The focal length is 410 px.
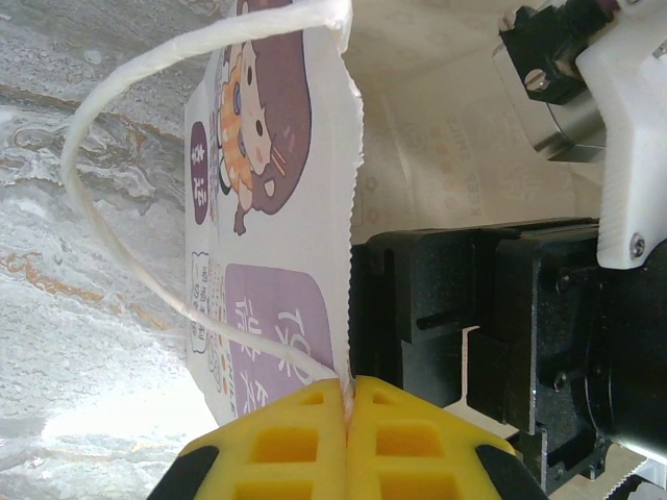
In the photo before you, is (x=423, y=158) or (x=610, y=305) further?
(x=423, y=158)

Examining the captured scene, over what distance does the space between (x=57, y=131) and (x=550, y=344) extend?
0.326 m

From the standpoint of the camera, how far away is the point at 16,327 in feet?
0.899

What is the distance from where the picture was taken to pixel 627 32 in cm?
9.4

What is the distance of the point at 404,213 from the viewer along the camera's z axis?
0.290 metres

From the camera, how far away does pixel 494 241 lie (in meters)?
0.097

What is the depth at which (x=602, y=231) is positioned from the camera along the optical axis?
9.3 centimetres

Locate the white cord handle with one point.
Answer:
(72, 156)

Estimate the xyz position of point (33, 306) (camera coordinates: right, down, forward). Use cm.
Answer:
(-21.0, 3.9, 27.8)

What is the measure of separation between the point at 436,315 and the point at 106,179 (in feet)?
0.942

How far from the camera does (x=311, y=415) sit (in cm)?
7.4

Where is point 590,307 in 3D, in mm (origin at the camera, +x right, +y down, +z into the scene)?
(59, 13, 95)

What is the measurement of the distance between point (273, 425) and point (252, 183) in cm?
8.2

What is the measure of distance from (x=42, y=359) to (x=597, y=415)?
0.327 meters

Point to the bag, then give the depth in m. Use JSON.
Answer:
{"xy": [262, 208], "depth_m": 0.126}

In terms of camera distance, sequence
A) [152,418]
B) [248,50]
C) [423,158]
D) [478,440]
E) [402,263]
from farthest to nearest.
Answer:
[152,418] > [423,158] > [248,50] > [402,263] > [478,440]

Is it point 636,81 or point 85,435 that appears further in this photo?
point 85,435

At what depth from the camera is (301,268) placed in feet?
0.344

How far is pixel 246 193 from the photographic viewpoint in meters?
0.138
